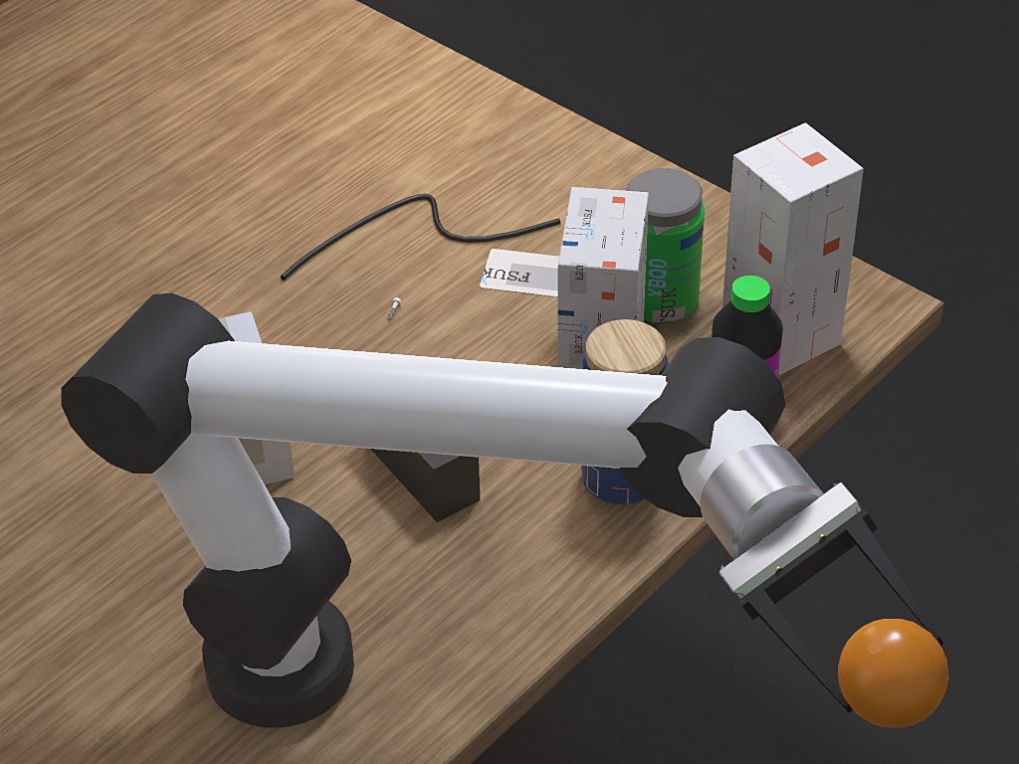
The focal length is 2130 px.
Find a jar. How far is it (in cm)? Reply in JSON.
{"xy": [672, 243], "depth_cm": 180.6}
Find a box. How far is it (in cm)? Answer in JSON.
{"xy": [795, 235], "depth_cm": 171.8}
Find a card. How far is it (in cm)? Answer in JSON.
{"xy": [521, 273], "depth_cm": 192.7}
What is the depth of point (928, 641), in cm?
123.3
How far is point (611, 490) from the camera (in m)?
1.71
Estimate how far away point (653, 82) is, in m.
3.28
